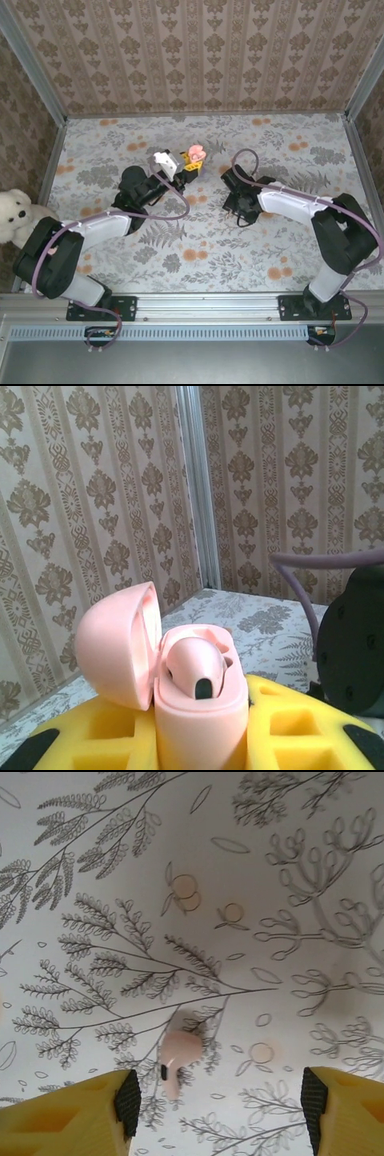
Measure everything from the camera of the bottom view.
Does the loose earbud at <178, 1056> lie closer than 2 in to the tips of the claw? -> yep
